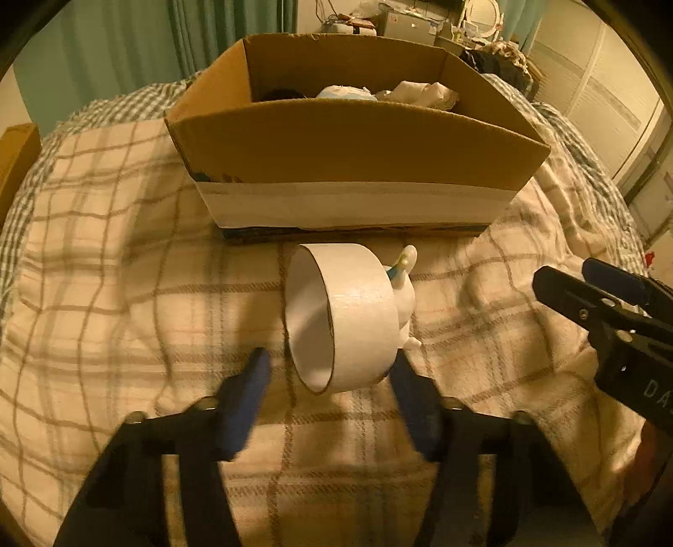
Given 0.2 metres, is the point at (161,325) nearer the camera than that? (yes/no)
Yes.

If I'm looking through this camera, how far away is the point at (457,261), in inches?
7.3 inches.

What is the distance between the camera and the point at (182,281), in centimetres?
15.6 centimetres.

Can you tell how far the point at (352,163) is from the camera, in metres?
0.115 metres.

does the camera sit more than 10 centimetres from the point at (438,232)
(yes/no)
Yes.

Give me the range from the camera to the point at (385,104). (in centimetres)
8.6 centimetres.

